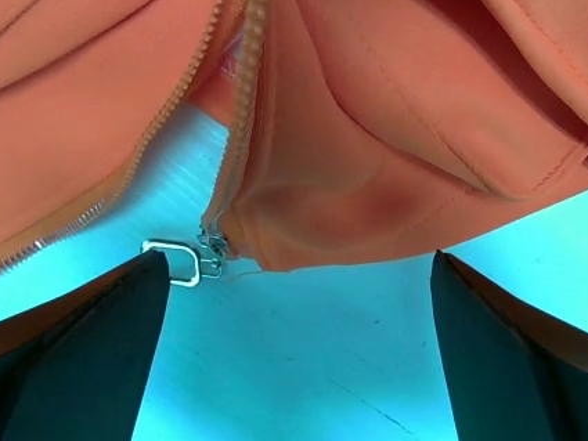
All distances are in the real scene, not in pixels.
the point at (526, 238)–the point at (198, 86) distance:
119mm
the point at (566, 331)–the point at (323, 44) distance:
79mm
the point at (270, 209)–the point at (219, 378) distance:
78mm
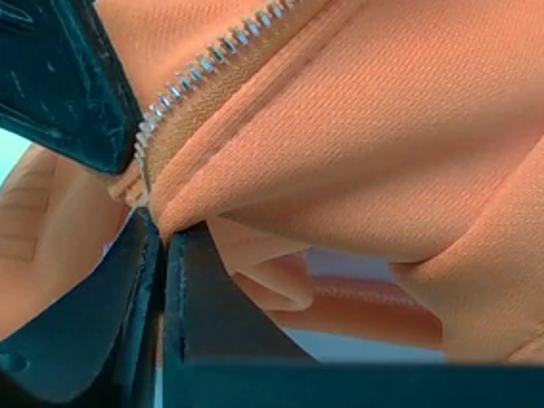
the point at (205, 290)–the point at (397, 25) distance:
76mm
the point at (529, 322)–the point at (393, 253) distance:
34mm
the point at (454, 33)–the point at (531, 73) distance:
19mm
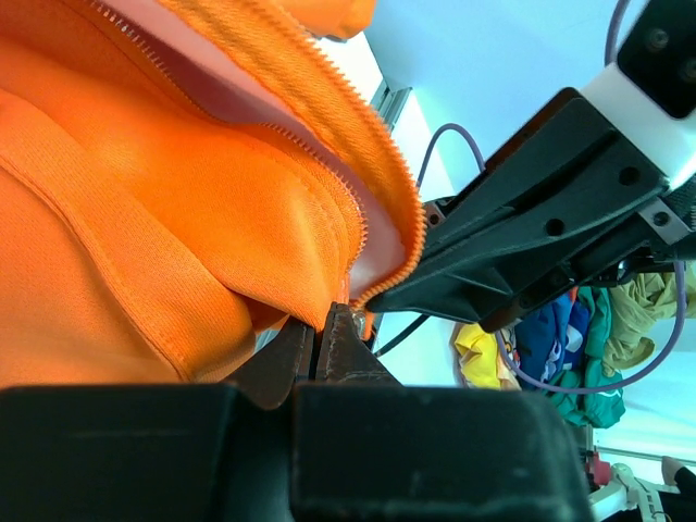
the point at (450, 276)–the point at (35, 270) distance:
147mm
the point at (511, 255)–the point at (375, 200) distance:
87mm
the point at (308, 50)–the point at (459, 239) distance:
97mm
